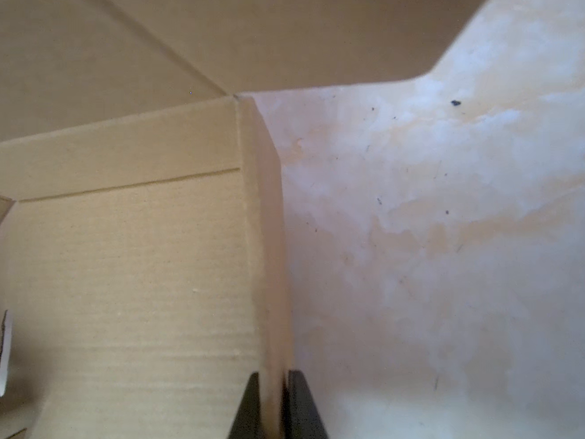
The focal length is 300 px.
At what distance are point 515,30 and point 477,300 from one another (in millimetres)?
113

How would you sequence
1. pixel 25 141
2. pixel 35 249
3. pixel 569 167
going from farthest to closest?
1. pixel 35 249
2. pixel 569 167
3. pixel 25 141

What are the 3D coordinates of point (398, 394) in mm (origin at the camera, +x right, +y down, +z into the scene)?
(44, 69, 129)

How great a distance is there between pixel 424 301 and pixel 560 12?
0.423ft

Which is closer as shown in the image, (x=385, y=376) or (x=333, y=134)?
(x=385, y=376)

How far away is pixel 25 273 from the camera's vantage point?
5.93 inches

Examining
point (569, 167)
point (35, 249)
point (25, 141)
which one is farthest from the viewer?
point (35, 249)

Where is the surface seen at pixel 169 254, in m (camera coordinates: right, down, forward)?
(-0.058, 0.015, 0.138)

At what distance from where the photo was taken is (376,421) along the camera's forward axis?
0.129 metres

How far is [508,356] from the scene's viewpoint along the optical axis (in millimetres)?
120

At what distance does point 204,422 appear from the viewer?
0.404ft

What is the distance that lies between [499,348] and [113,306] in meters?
0.169

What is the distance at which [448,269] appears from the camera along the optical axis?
13.2 centimetres

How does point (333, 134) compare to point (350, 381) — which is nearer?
point (350, 381)

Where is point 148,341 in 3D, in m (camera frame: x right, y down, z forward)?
(-0.067, 0.052, 0.133)

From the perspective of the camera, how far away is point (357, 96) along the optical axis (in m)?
0.158

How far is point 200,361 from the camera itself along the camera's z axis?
0.127 m

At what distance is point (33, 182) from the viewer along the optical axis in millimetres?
135

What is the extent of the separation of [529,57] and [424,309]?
0.111 metres

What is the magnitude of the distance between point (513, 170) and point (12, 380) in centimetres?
25.6

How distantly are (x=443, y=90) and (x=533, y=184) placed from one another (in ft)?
0.175

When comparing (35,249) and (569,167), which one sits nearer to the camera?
(569,167)

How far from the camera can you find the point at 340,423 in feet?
0.438
